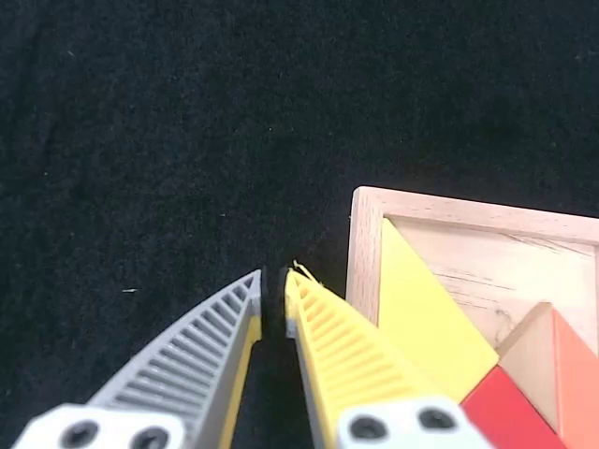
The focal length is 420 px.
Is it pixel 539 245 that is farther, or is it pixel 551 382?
pixel 539 245

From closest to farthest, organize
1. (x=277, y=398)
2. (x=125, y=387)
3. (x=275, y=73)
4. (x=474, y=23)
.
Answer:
(x=125, y=387) < (x=277, y=398) < (x=275, y=73) < (x=474, y=23)

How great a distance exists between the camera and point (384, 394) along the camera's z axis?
0.084 meters

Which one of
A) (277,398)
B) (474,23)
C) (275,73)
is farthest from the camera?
(474,23)

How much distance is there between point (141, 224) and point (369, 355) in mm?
99

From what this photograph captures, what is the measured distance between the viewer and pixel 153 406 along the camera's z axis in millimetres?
78

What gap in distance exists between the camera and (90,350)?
5.73 inches

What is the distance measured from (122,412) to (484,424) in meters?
0.131

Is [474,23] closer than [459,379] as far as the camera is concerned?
No

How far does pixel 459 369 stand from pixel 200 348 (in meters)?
0.111

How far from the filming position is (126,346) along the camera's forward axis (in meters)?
0.148

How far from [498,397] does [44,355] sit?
0.161m

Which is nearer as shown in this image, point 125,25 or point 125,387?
point 125,387

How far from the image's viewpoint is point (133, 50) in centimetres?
16.9

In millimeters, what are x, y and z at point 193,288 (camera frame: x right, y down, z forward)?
(-35, 25, 155)

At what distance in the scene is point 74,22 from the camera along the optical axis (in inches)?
6.57

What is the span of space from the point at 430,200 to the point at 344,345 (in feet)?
0.322

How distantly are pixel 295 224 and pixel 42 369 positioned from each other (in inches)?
3.94

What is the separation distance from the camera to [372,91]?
7.28 inches

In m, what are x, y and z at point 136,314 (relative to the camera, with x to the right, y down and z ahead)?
(-0.054, 0.034, 0.150)

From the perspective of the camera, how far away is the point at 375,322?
0.162 m

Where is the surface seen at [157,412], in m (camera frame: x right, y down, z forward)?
(-0.024, 0.035, 0.077)

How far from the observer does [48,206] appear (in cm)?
15.2
